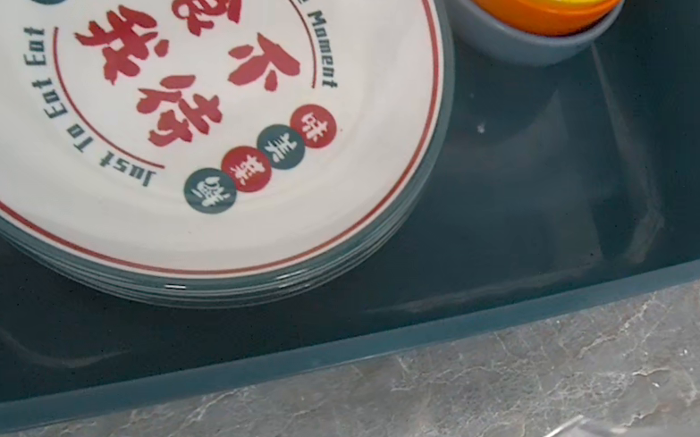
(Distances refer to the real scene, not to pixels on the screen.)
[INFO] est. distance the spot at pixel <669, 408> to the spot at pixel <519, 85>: 7.2 in
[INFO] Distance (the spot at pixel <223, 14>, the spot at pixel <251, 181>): 2.7 in
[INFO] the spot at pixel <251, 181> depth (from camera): 10.4 in
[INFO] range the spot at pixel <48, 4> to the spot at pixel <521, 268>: 8.5 in
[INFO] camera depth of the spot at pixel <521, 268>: 11.6 in
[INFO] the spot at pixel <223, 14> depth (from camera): 11.3 in
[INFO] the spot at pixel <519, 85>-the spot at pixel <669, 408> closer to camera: The spot at pixel <669, 408>
